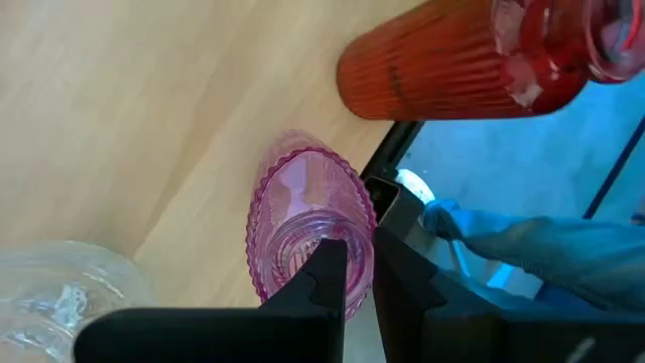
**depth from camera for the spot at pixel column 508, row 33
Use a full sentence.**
From the look of it, the spot at pixel column 508, row 33 is 9.6 centimeters from the camera.

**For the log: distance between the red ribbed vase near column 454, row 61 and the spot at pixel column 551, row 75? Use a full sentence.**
The distance separating the red ribbed vase near column 454, row 61 and the spot at pixel column 551, row 75 is roughly 3.0 centimeters.

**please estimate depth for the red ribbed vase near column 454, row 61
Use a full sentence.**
In camera coordinates, the red ribbed vase near column 454, row 61 has a depth of 11.2 centimeters.

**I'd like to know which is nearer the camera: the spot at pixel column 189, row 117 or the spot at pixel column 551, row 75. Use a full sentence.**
Between the spot at pixel column 189, row 117 and the spot at pixel column 551, row 75, the one more in the foreground is the spot at pixel column 551, row 75.

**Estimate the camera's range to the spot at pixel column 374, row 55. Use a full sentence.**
Measured from the camera, the spot at pixel column 374, row 55 is 15.6 centimeters away.

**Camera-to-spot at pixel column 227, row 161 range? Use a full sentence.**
Measured from the camera, the spot at pixel column 227, row 161 is 17.9 centimeters away.

